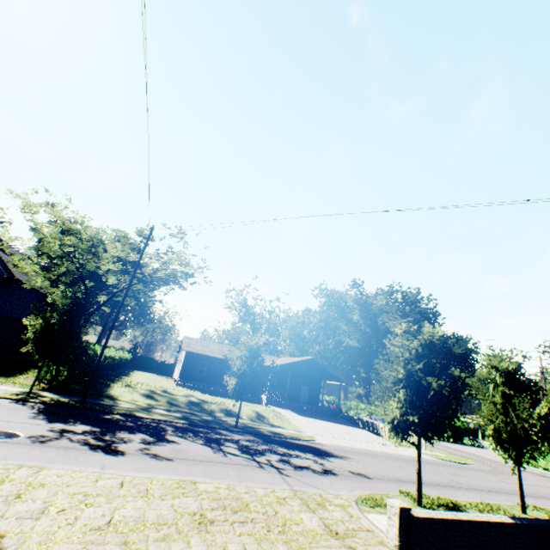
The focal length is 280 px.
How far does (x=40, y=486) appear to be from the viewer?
252 inches

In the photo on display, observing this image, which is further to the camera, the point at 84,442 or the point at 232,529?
the point at 84,442

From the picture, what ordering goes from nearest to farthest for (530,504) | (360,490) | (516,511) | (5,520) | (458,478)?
(5,520) < (360,490) < (516,511) < (530,504) < (458,478)

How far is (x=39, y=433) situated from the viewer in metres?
10.0

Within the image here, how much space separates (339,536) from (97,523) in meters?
5.67

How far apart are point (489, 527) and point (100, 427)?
48.5ft

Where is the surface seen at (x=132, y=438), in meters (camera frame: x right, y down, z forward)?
(-6.04, 6.95, 11.67)

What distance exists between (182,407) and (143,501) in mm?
16803

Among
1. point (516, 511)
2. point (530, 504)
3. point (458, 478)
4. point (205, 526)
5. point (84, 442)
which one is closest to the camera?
point (205, 526)

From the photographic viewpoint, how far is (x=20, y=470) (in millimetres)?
6984

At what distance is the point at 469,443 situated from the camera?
48625mm

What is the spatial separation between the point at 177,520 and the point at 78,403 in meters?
13.5

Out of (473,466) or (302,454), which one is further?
(473,466)

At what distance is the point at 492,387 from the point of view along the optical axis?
1400 centimetres

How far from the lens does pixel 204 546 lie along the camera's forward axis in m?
5.45

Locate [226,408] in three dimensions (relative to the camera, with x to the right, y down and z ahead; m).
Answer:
(-4.27, 11.75, 24.17)

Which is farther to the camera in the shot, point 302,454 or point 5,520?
point 302,454

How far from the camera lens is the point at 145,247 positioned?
19.7 metres

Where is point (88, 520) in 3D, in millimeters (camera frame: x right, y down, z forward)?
(-3789, 4973, 5574)

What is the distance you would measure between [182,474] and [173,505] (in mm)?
2311

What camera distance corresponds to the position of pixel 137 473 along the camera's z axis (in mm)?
8297

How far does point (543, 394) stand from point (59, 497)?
19333 millimetres

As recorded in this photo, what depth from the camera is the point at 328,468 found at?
1323 centimetres
